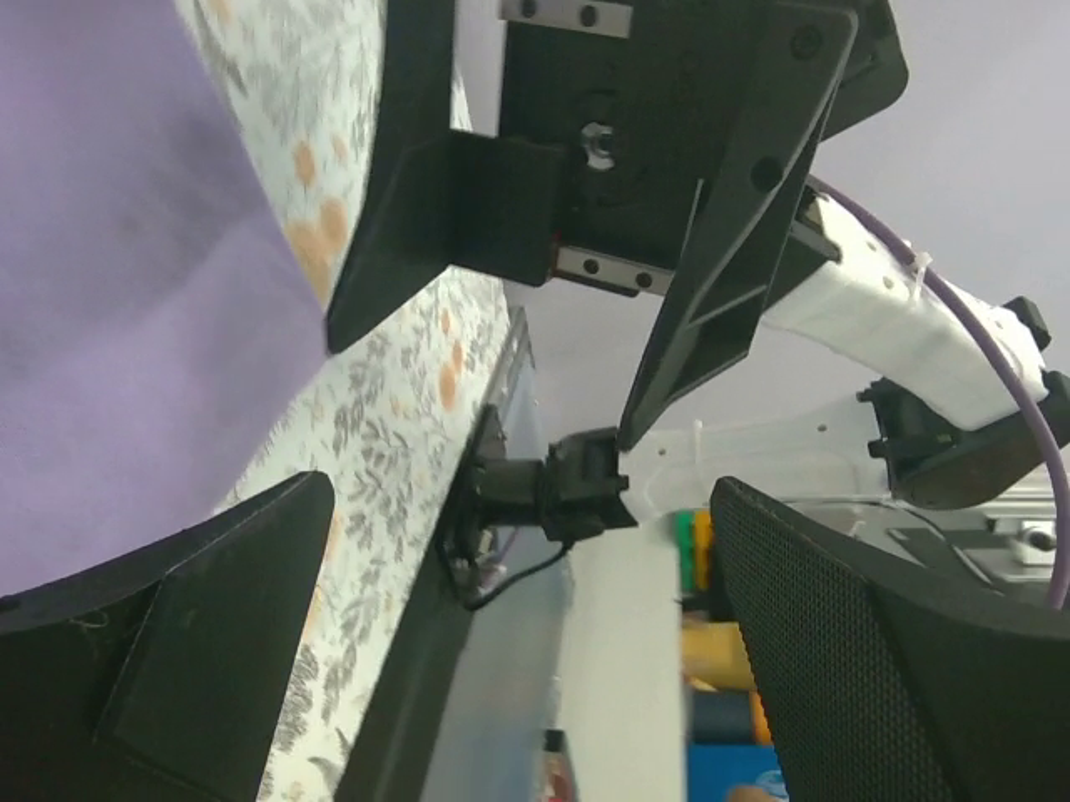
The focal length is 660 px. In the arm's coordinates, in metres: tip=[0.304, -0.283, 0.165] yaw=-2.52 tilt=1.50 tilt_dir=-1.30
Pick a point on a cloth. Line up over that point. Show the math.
Cloth: pixel (161, 316)
Going straight down, the gripper lands: left of the picture
Gap right in the picture ≈ 0.043 m
Gap up in the picture ≈ 0.080 m
Picture right, in the arm's axes = (cos(yaw), sin(yaw)) = (cos(-2.52), sin(-2.52)) = (-0.813, -0.582)
Picture up, in the arm's axes = (-sin(yaw), cos(yaw)) = (0.582, -0.813)
Move = gap right · picture right + gap up · picture up = 0.043 · (-0.813, -0.582) + 0.080 · (0.582, -0.813) = (0.012, -0.090) m
Target = tip + move = (0.304, -0.283) + (0.012, -0.090) = (0.316, -0.373) m
Distance to move = √(0.012² + (-0.090)²) = 0.091 m
Lined up before the move (within 0.02 m)? 0.091 ≥ 0.02, so no
